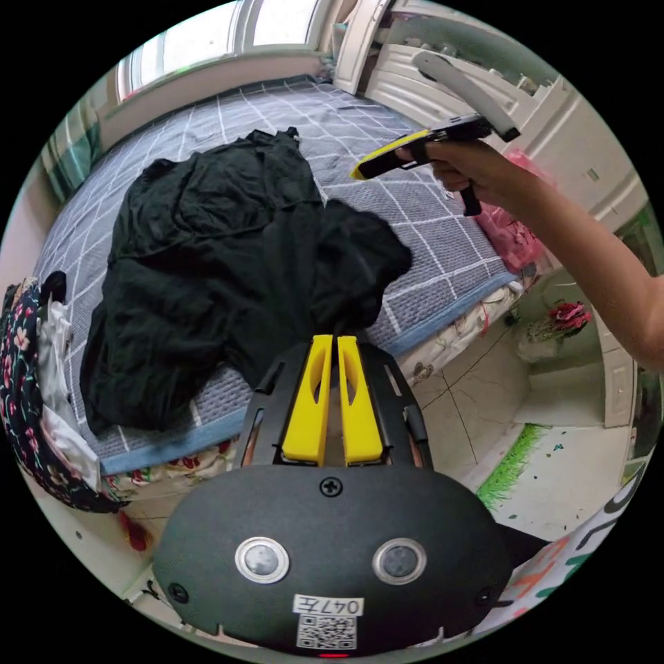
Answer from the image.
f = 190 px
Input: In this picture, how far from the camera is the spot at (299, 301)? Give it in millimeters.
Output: about 287mm
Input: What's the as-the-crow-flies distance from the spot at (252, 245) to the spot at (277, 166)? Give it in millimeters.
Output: about 261mm
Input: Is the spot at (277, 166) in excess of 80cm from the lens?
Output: no
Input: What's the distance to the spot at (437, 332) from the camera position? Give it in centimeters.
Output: about 35.6cm
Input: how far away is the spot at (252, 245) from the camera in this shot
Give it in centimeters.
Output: about 30.4cm
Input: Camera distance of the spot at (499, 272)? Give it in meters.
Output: about 0.441m
